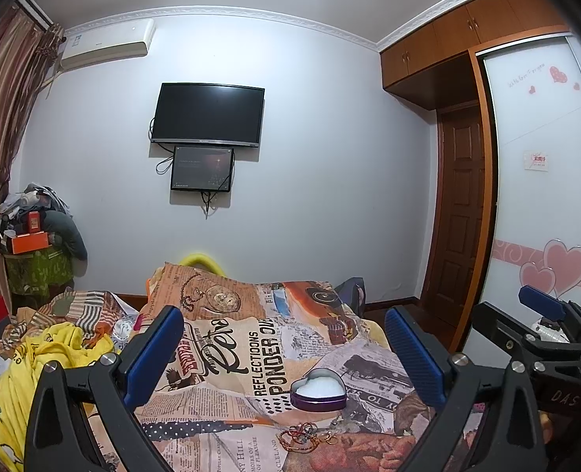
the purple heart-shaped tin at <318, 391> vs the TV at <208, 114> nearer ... The purple heart-shaped tin.
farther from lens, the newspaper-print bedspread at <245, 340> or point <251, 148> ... Point <251, 148>.
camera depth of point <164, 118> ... 128.1 centimetres.
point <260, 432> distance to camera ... 25.8 centimetres.
